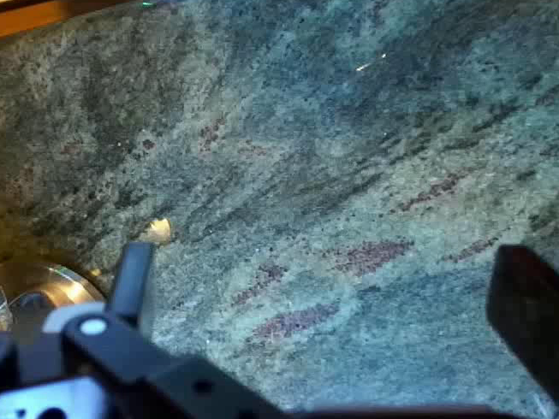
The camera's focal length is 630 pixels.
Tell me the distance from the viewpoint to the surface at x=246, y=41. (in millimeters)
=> around 536mm
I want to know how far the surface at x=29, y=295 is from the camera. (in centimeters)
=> around 54.0cm
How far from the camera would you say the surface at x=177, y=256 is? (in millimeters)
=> around 578mm
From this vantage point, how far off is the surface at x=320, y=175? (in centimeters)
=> around 55.0cm
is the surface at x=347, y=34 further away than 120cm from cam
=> no
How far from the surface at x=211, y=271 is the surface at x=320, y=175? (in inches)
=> around 5.3in
